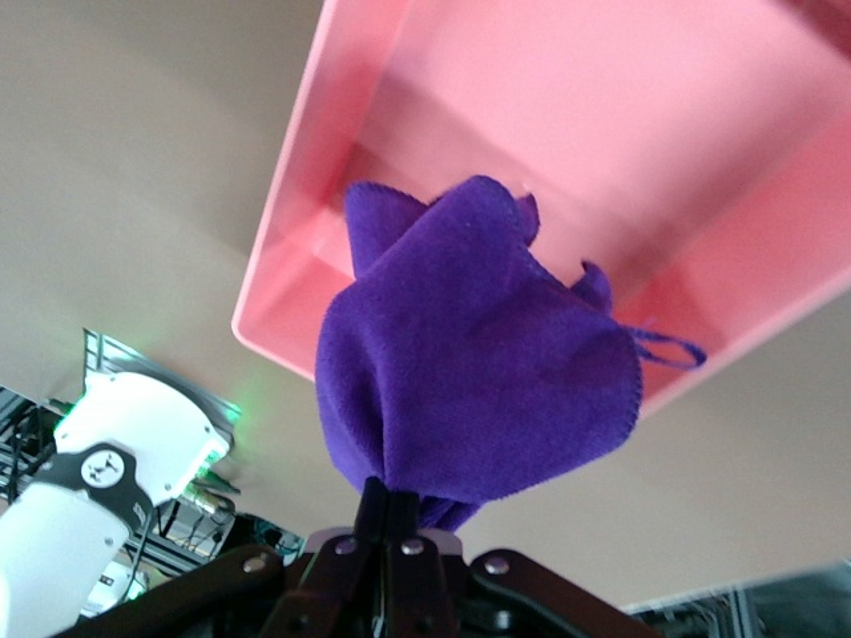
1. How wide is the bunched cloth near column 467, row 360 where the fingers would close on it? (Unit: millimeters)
Around 99 millimeters, I'd say.
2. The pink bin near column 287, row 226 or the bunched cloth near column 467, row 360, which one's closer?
Closer: the bunched cloth
